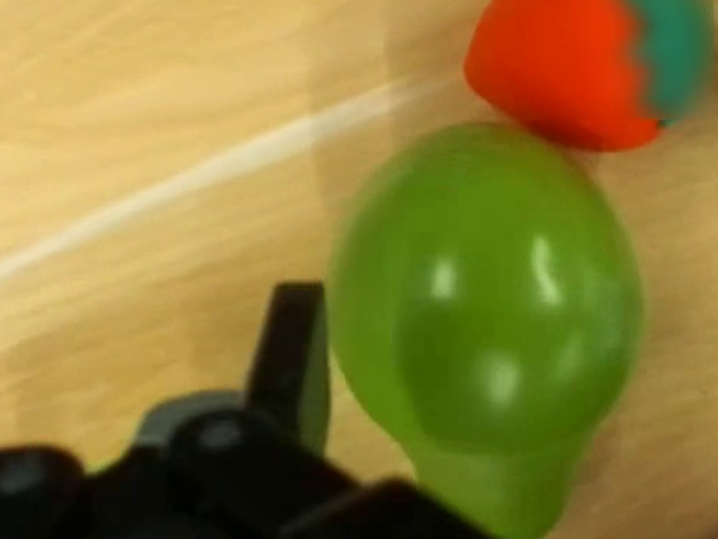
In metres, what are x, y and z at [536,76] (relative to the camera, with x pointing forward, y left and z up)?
(0.192, -0.033, 0.036)

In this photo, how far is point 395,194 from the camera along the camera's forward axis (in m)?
0.19

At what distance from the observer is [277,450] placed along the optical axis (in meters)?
0.11

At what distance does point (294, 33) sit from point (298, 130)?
0.071ft

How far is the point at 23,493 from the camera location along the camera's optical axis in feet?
0.34

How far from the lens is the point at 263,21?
23.4 cm

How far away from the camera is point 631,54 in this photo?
7.23 inches

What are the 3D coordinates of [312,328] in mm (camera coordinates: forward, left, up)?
(142, 6, -8)

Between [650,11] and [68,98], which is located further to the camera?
[68,98]

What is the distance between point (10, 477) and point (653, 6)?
0.442 feet

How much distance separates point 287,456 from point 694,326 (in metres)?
0.16

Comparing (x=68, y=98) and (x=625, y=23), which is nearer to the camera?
(x=625, y=23)

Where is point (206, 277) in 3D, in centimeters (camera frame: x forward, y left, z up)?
(24.0, 3.4, -0.2)

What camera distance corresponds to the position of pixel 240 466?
10.9cm

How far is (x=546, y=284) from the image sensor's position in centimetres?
17.6

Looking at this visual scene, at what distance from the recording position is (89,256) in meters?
0.24

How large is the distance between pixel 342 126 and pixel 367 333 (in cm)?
6.5

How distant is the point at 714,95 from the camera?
0.766ft

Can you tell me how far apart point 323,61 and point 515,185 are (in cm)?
7.1

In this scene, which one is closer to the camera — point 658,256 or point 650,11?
point 650,11

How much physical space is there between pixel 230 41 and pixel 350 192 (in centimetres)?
4.2
